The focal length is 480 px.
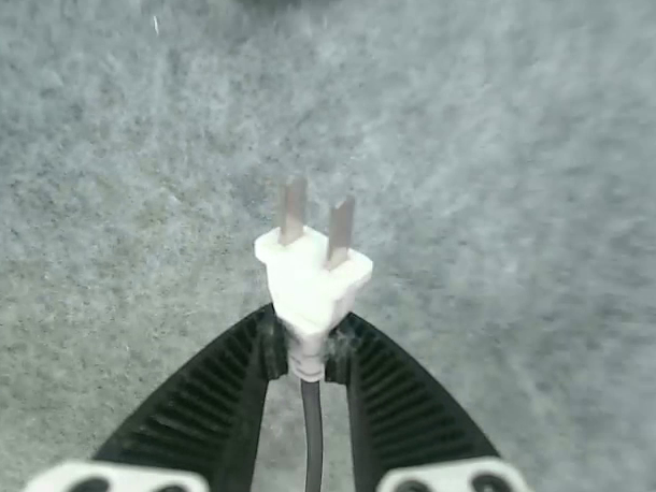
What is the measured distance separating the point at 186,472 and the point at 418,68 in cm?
12.0

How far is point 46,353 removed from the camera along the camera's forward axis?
209 mm

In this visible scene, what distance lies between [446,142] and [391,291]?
59 millimetres

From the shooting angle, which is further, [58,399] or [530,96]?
[58,399]

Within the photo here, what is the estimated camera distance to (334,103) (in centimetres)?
14.9

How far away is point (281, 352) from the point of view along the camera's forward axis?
4.69 inches

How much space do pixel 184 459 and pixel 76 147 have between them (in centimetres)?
12.4

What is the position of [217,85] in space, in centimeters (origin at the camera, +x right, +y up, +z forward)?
(-3.4, 5.0, 15.0)

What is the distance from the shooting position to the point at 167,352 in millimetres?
205

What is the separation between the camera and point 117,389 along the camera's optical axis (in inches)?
8.52

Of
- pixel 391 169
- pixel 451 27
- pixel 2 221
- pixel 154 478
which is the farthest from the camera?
pixel 2 221

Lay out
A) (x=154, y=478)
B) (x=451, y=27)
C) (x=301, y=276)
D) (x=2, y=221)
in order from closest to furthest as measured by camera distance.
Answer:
(x=154, y=478) < (x=301, y=276) < (x=451, y=27) < (x=2, y=221)

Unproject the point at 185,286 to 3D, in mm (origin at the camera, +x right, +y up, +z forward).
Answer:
(-55, -15, 188)

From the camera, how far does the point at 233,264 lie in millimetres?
182

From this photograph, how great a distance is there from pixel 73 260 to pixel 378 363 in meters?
0.134

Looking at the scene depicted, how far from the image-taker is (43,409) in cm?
22.5

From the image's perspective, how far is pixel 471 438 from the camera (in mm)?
85

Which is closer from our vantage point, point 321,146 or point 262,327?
point 262,327

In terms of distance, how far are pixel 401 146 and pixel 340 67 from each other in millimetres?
31

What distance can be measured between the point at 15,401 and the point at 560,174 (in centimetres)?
24.6

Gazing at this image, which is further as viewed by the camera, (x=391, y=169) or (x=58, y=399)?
(x=58, y=399)

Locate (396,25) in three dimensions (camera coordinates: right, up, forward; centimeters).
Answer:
(1.9, 6.3, 13.7)

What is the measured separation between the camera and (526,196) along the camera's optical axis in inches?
6.24
